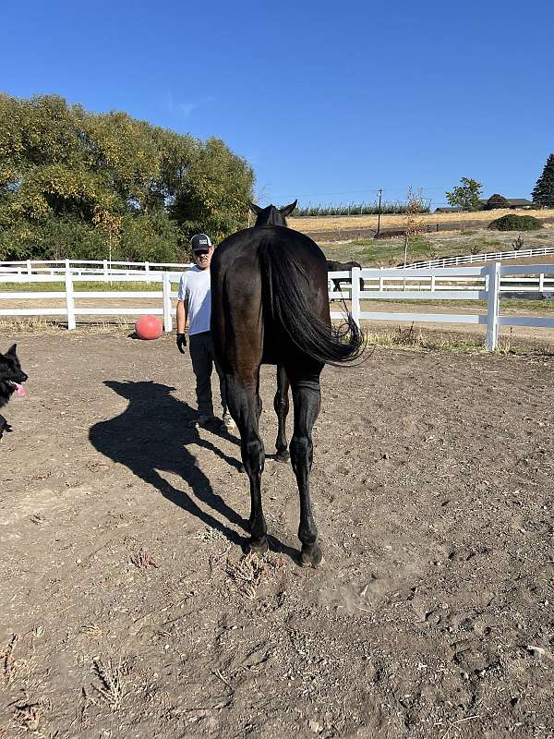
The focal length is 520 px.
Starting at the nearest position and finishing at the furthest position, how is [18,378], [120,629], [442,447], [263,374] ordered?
[120,629] < [442,447] < [18,378] < [263,374]

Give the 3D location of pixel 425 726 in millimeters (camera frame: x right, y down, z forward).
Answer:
(539, 1299, 1892)

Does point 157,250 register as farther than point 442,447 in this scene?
Yes

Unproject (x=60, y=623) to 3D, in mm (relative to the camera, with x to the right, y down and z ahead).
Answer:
(-1040, 1217, 2496)

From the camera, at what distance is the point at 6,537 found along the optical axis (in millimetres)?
3307

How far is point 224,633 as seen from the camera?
242 centimetres

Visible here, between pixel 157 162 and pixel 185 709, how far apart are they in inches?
1405

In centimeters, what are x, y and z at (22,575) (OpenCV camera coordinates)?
(-141, 114, 288)

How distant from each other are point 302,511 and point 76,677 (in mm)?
1384

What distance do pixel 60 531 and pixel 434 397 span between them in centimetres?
462

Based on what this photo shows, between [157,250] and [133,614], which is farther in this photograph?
[157,250]

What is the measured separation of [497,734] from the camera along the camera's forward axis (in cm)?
185

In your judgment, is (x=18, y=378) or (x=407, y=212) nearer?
(x=18, y=378)

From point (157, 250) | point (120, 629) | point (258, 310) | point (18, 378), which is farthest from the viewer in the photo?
point (157, 250)

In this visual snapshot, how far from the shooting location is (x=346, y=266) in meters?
12.7

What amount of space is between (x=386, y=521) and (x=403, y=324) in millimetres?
12956

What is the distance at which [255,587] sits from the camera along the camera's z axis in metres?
2.78

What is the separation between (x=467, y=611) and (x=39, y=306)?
61.9 ft

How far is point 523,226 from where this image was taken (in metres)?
56.5

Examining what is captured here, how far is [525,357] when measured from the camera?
8812 millimetres

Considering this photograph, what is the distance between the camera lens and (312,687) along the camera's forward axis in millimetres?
2086

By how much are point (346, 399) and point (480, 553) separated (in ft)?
11.7

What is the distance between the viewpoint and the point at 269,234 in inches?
125
